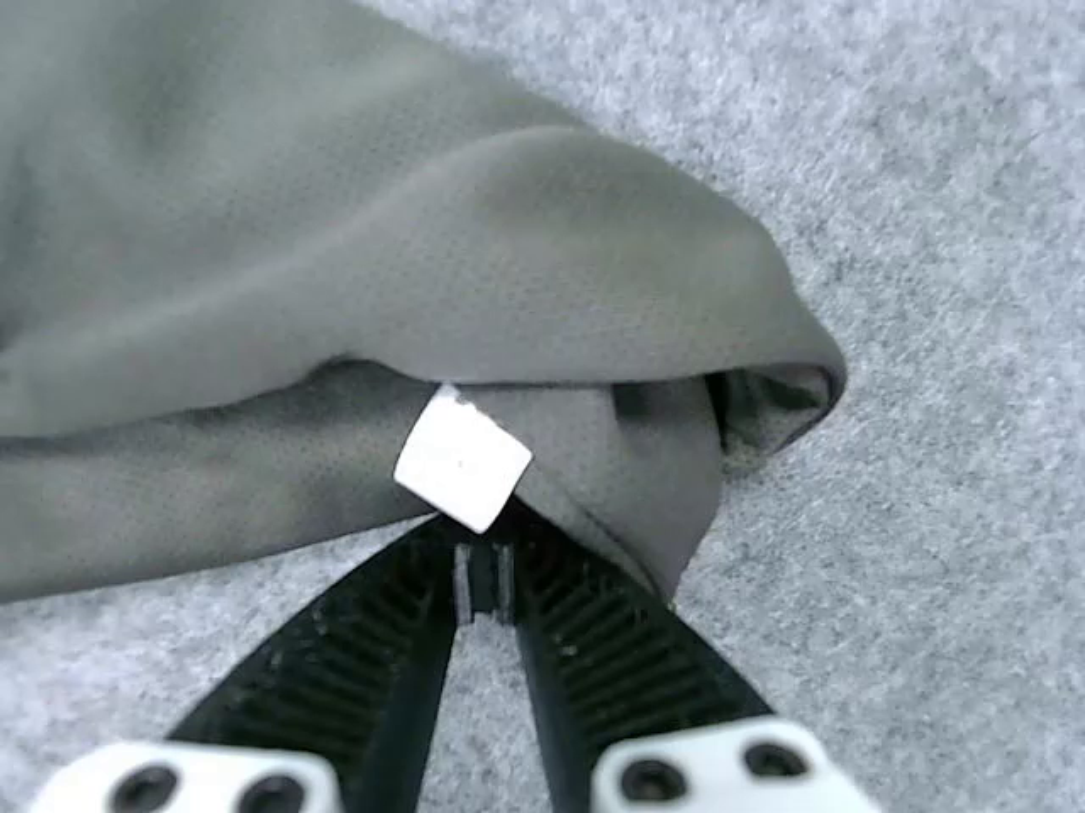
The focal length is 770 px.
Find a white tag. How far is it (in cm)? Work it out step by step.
Position in the image: (461, 459)
Edge pixels: (414, 428), (512, 491)
Size in pixels = √((512 - 414)² + (491 - 428)²) = 117 px
Physical size ≈ 2.1 cm
Depth = focal length × physical size / size in pixels = 770 × 2.1 / 117 = 13.8 cm
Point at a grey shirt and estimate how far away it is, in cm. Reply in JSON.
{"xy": [341, 254], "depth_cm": 12.1}
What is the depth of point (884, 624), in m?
0.147
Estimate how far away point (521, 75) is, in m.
0.127
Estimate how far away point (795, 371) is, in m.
0.134
